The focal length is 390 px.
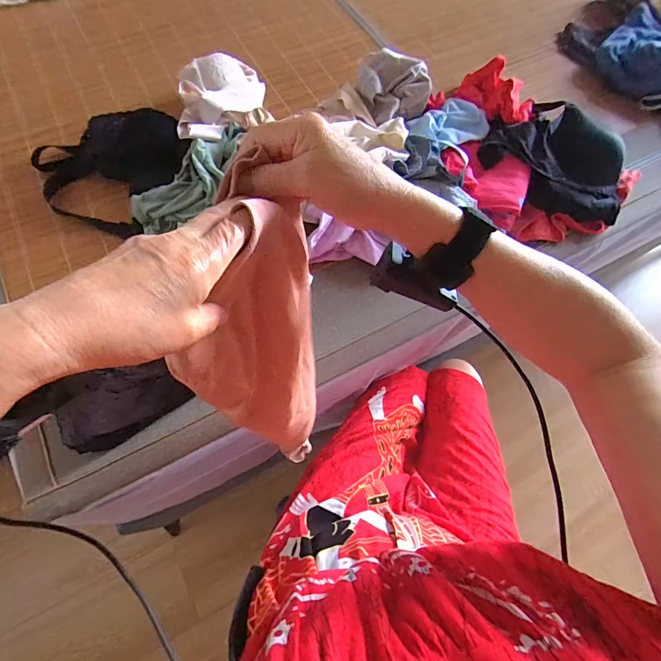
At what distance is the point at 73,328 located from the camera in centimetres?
17.5

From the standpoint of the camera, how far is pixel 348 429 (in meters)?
0.610

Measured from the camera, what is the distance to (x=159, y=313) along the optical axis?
7.72 inches

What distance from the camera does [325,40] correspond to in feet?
3.023

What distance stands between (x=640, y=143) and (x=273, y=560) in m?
1.077

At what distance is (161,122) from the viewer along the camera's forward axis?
2.231 feet

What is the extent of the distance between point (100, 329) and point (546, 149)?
30.37 inches

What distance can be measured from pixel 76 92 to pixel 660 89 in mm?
1221

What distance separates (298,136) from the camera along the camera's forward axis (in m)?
0.254

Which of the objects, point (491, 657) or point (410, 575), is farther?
point (410, 575)

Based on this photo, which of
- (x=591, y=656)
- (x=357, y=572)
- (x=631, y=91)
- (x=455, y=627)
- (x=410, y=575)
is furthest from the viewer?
(x=631, y=91)

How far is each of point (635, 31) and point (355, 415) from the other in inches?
40.97

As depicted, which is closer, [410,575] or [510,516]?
[410,575]

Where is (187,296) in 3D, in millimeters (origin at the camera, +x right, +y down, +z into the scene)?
(-76, -18, 206)

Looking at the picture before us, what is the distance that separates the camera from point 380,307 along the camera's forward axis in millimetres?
602

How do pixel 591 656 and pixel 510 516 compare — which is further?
pixel 510 516

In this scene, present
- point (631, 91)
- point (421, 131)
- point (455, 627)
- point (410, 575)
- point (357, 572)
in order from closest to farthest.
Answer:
point (455, 627) < point (410, 575) < point (357, 572) < point (421, 131) < point (631, 91)

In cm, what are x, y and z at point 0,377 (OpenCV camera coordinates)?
(-13.6, 1.9, 16.0)

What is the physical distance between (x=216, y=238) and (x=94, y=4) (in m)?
1.157

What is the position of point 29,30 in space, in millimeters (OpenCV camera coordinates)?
(-695, -693, 901)

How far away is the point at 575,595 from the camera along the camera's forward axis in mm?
228

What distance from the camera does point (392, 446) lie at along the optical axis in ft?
1.966

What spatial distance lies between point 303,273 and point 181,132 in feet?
1.719
